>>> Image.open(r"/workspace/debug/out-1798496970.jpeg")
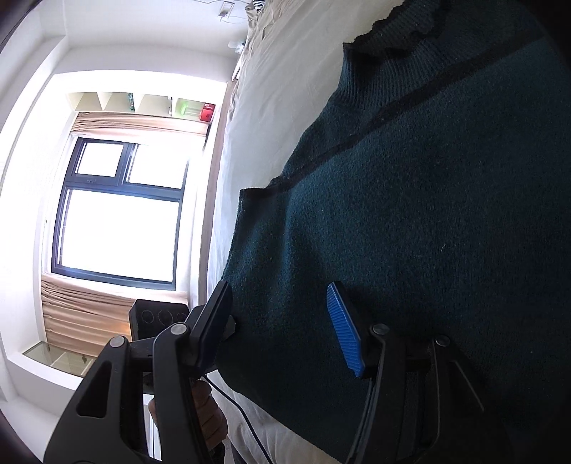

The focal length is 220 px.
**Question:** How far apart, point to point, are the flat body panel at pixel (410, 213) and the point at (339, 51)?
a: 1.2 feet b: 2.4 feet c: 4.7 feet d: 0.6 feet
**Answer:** d

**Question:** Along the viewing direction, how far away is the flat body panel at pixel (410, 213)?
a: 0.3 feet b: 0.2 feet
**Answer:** a

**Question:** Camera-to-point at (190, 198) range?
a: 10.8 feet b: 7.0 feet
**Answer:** b

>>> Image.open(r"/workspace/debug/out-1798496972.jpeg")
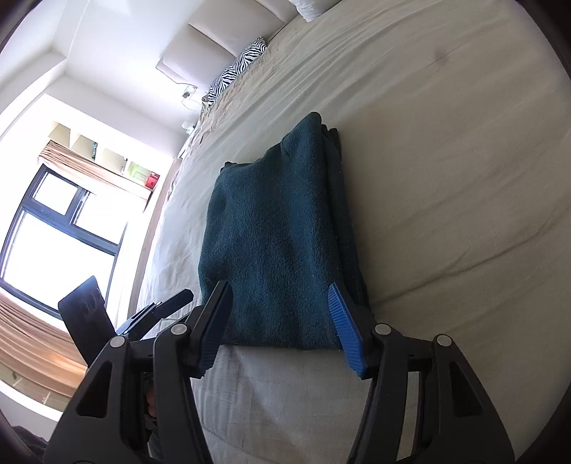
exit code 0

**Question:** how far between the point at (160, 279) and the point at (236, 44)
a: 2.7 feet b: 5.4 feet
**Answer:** b

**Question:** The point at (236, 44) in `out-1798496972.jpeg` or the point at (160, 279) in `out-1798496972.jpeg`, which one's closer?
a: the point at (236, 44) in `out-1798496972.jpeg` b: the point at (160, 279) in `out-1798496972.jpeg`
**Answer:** b

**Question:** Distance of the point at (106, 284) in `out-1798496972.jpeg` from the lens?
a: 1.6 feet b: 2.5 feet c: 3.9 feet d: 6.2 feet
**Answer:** d

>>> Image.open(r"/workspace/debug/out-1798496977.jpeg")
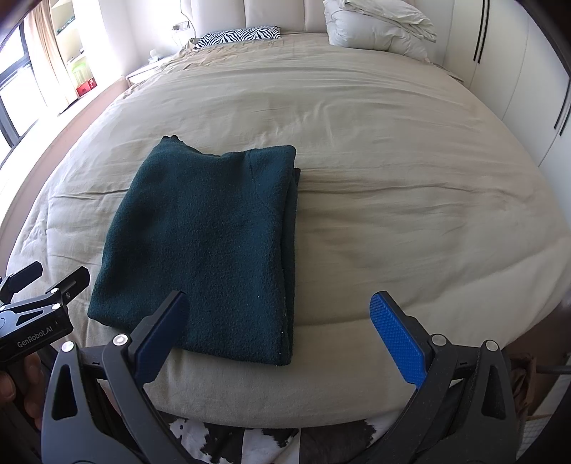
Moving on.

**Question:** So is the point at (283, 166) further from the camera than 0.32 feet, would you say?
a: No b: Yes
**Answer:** b

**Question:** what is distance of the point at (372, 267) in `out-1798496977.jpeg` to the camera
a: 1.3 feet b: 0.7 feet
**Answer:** b

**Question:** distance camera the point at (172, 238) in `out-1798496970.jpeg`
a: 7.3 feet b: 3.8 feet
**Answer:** a

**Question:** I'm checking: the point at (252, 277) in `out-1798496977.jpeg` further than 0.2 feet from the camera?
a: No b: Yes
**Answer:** b

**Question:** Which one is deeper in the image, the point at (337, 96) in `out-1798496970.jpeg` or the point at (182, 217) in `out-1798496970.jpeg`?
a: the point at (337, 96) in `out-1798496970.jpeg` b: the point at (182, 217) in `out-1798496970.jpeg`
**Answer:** b

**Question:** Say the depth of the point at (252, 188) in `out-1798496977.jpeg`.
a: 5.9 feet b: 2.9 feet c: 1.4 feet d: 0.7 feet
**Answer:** d

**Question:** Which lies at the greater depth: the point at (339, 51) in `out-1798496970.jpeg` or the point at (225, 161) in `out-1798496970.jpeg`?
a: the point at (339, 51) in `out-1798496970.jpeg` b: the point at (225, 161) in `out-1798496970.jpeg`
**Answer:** b

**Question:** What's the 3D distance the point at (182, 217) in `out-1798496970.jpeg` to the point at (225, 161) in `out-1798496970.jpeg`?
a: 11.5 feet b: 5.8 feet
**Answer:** b

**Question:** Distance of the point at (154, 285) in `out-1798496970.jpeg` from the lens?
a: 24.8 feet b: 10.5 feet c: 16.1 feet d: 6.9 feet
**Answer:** d

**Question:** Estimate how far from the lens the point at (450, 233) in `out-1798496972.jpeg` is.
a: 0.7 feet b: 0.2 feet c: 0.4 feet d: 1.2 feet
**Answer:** c

